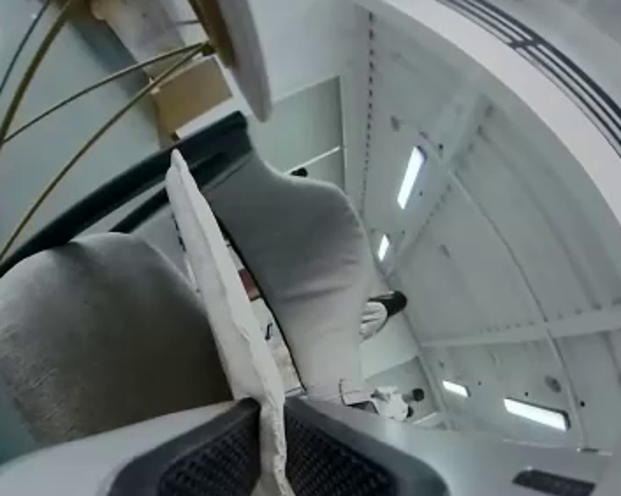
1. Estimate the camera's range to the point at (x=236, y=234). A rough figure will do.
Somewhere near 0.5 meters.
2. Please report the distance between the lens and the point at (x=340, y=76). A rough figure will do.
About 3.7 meters.
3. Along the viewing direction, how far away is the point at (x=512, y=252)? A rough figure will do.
That's 2.5 meters.
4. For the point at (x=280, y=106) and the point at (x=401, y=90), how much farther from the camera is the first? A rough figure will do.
Roughly 0.6 meters farther from the camera.
